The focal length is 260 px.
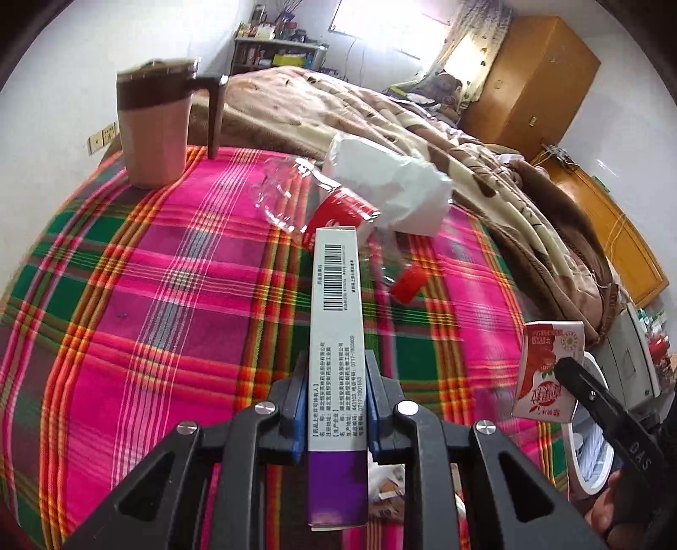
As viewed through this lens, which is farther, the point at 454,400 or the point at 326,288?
the point at 454,400

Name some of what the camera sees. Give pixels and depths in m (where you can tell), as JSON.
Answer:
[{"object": "red cap", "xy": [409, 283], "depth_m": 0.182}, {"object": "brown lid", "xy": [156, 87]}, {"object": "crumpled white bag", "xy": [389, 195], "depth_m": 0.230}]

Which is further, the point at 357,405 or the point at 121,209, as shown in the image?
the point at 121,209

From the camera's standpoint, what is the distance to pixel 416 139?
0.647 m

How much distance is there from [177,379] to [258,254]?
11.0cm

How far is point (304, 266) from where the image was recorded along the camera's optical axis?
7.90 inches

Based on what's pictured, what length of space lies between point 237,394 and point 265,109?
569 mm

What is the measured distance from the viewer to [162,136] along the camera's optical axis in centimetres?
16.8

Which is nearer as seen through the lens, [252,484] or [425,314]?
[252,484]

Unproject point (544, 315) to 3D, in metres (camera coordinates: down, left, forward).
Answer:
(0.056, -0.518, 0.491)

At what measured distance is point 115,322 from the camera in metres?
0.126

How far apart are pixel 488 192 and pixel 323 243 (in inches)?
25.50

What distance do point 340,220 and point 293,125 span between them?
427mm

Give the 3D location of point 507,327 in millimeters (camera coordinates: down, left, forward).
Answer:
(37, -184, 233)

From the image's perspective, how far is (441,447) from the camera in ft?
0.193

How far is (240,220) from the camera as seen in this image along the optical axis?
0.209m

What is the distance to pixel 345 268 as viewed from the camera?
0.115 meters

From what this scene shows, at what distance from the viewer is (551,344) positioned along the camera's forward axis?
0.131 metres
